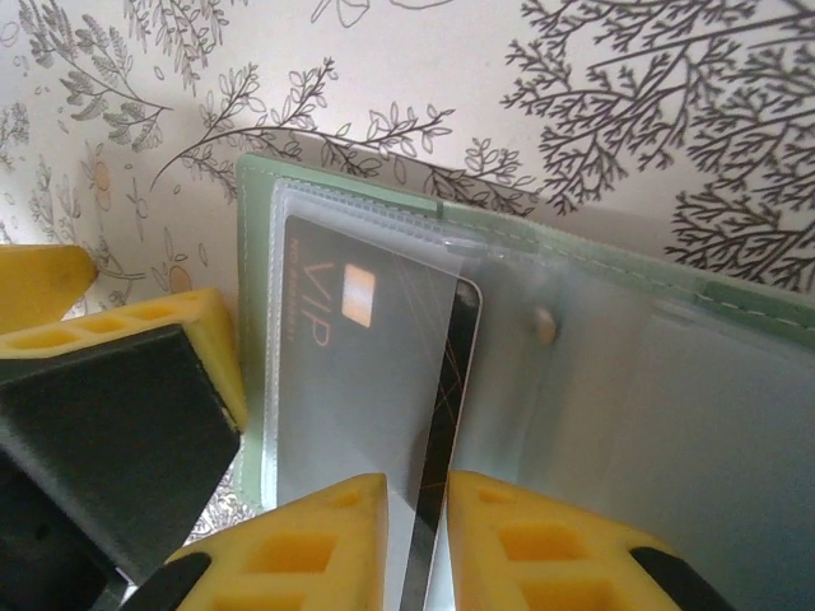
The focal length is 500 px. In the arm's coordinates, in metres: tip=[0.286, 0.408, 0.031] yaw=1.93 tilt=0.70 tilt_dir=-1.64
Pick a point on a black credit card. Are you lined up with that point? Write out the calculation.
Black credit card: at (363, 383)
Spot straight below the gripper: (455, 466)
Gap right in the image ≈ -0.025 m
Gap up in the image ≈ 0.014 m
Image right, in the arm's axes = (cos(yaw), sin(yaw)) = (cos(1.93), sin(1.93)) = (-0.352, 0.936)
Image up, in the arm's axes = (-sin(yaw), cos(yaw)) = (-0.936, -0.352)
Move = gap right * image right + gap up * image up = -0.025 * (-0.352, 0.936) + 0.014 * (-0.936, -0.352) = (-0.004, -0.028) m
Target = tip + move = (0.286, 0.408) + (-0.004, -0.028) = (0.282, 0.380) m
Distance to move = sqrt((-0.004)^2 + (-0.028)^2) = 0.028 m
Lined up (within 0.02 m)? 0.028 >= 0.02, so no
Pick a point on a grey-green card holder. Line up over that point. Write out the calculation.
Grey-green card holder: at (662, 407)
Spot straight below the gripper: (455, 466)
Gap right in the image ≈ 0.038 m
Gap up in the image ≈ 0.021 m
Image right, in the arm's axes = (cos(yaw), sin(yaw)) = (cos(1.93), sin(1.93)) = (-0.352, 0.936)
Image up, in the arm's axes = (-sin(yaw), cos(yaw)) = (-0.936, -0.352)
Move = gap right * image right + gap up * image up = 0.038 * (-0.352, 0.936) + 0.021 * (-0.936, -0.352) = (-0.033, 0.028) m
Target = tip + move = (0.286, 0.408) + (-0.033, 0.028) = (0.253, 0.436) m
Distance to move = sqrt((-0.033)^2 + 0.028^2) = 0.043 m
Lined up before the move (within 0.02 m)? 0.043 >= 0.02, so no
